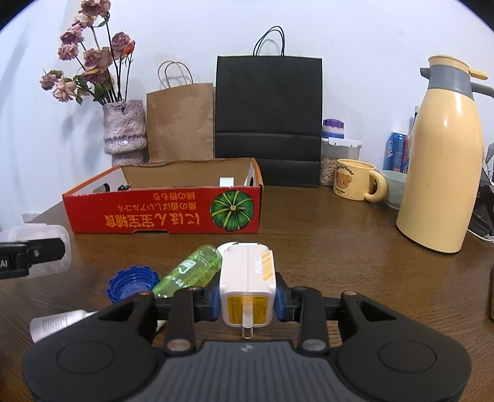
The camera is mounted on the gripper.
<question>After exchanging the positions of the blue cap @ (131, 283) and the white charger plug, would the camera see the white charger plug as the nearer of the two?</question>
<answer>no</answer>
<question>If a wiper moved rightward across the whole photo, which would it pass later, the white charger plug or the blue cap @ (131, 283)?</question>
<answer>the white charger plug</answer>
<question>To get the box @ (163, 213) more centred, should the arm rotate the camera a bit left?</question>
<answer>yes</answer>
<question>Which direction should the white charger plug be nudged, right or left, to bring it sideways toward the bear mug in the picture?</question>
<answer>right</answer>
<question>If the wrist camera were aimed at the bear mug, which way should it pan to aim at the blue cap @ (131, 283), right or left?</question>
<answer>left</answer>
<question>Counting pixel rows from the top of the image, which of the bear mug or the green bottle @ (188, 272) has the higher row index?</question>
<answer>the green bottle</answer>
